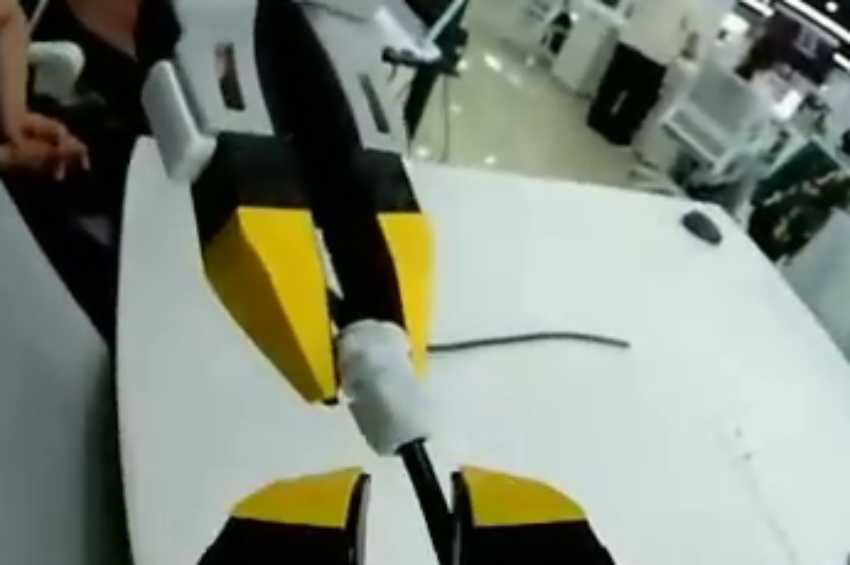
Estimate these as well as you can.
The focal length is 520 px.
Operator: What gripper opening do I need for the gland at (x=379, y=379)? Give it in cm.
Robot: Around 1.9 cm
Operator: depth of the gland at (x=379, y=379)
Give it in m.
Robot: Around 0.119 m
